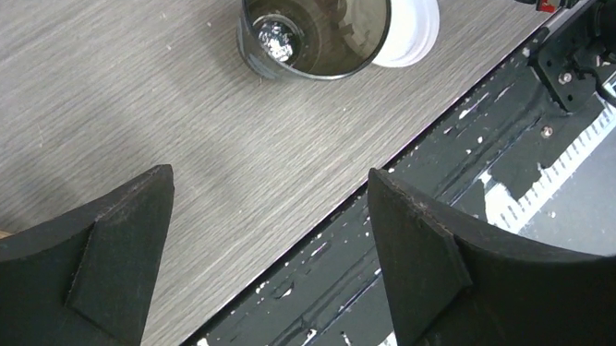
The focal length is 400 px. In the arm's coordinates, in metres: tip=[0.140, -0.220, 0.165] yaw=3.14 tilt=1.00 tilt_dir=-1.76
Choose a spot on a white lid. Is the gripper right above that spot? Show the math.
White lid: at (413, 31)
Where the gripper would land: (213, 171)
Gap right in the image ≈ 0.164 m
Gap up in the image ≈ 0.117 m
Image right, in the arm's axes = (cos(yaw), sin(yaw)) = (cos(3.14), sin(3.14)) = (-1.000, 0.002)
Image up, in the arm's axes = (-sin(yaw), cos(yaw)) = (-0.002, -1.000)
Move = gap right * image right + gap up * image up = 0.164 * (-1.000, 0.002) + 0.117 * (-0.002, -1.000) = (-0.164, -0.117) m
New position = tip + move = (0.140, -0.220) + (-0.164, -0.117) = (-0.024, -0.337) m
Distance to move = sqrt((-0.164)^2 + (-0.117)^2) = 0.201 m
Lined up (within 0.02 m)? 0.201 >= 0.02, so no
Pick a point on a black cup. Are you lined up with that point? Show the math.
Black cup: at (315, 14)
Where the gripper would land: (213, 171)
Gap right in the image ≈ 0.068 m
Gap up in the image ≈ 0.115 m
Image right, in the arm's axes = (cos(yaw), sin(yaw)) = (cos(3.14), sin(3.14)) = (-1.000, 0.002)
Image up, in the arm's axes = (-sin(yaw), cos(yaw)) = (-0.002, -1.000)
Move = gap right * image right + gap up * image up = 0.068 * (-1.000, 0.002) + 0.115 * (-0.002, -1.000) = (-0.068, -0.115) m
New position = tip + move = (0.140, -0.220) + (-0.068, -0.115) = (0.072, -0.335) m
Distance to move = sqrt((-0.068)^2 + (-0.115)^2) = 0.134 m
Lined up (within 0.02 m)? 0.134 >= 0.02, so no
